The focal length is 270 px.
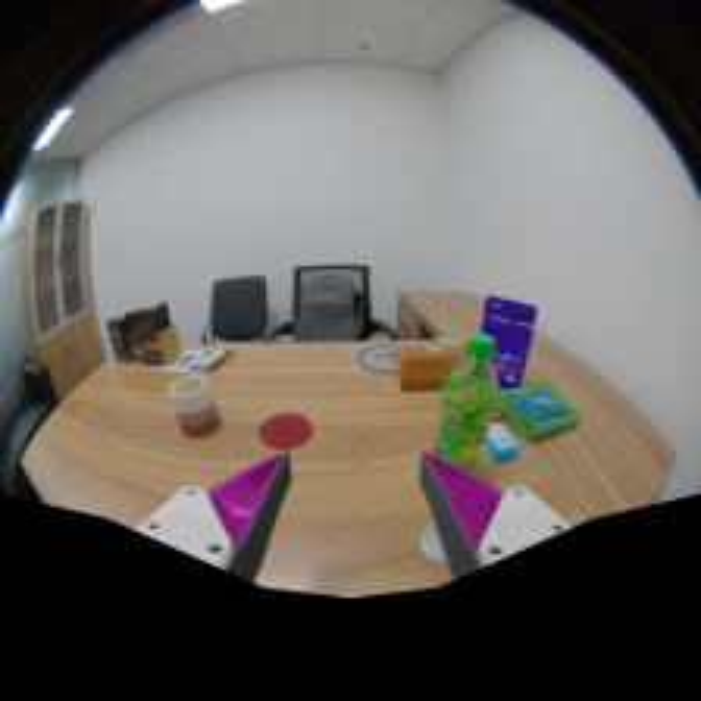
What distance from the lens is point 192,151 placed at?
130.0 centimetres

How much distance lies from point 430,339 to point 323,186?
1202 millimetres

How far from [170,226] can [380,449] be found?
6.749ft

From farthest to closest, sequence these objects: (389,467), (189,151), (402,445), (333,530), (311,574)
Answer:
1. (189,151)
2. (402,445)
3. (389,467)
4. (333,530)
5. (311,574)

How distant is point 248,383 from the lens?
1.846 feet

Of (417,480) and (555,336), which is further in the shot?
(555,336)

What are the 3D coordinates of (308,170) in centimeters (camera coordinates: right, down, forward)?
(-28.2, -114.2, 146.4)

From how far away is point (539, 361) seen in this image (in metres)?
0.639

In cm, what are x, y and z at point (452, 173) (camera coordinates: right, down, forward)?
(67.1, -117.6, 146.4)

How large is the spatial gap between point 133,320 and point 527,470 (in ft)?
3.102

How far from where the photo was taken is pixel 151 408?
447 millimetres

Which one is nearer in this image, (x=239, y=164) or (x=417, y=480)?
(x=417, y=480)

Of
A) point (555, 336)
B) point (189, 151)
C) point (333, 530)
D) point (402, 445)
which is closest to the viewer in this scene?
point (333, 530)

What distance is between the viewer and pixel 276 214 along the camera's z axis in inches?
61.66

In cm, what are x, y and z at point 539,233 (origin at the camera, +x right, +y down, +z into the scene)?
(73.3, -45.2, 80.3)

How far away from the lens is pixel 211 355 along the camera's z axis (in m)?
0.698

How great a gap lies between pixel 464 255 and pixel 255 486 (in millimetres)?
1674

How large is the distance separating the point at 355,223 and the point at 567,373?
1.482m

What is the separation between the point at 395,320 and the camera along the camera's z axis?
6.146 ft

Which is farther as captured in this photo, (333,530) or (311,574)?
(333,530)

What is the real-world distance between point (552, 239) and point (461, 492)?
1050 millimetres

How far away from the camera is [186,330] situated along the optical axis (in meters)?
1.823

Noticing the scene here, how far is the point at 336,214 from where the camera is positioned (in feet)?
5.220
